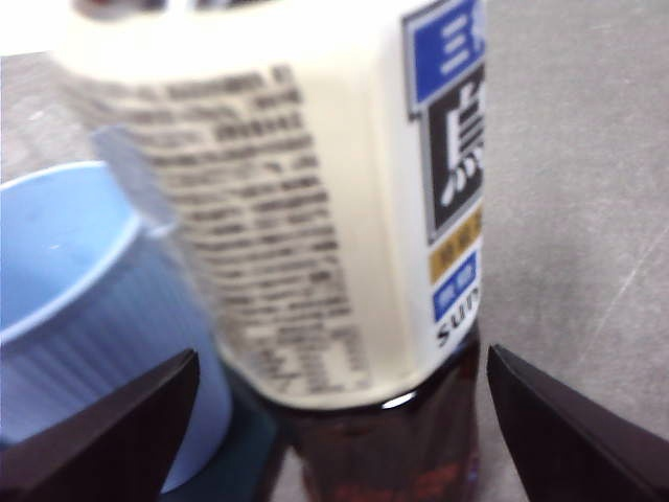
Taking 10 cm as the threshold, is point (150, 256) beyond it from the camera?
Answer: Yep
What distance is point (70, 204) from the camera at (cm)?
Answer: Approximately 16.9 cm
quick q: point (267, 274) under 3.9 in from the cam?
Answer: Yep
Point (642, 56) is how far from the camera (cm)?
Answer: Approximately 36.9 cm
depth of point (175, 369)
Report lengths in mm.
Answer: Approximately 108 mm
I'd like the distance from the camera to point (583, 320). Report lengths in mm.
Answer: Approximately 210 mm
